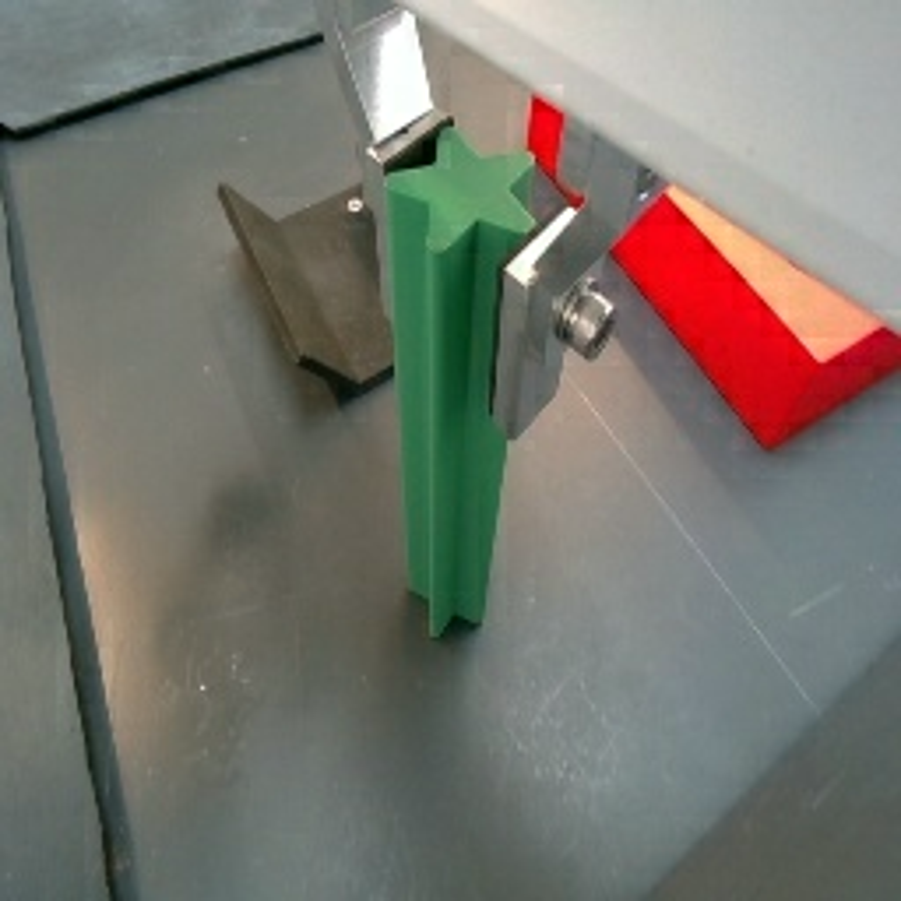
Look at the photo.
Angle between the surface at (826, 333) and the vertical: 88°
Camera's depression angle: 54°
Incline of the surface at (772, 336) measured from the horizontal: 89°
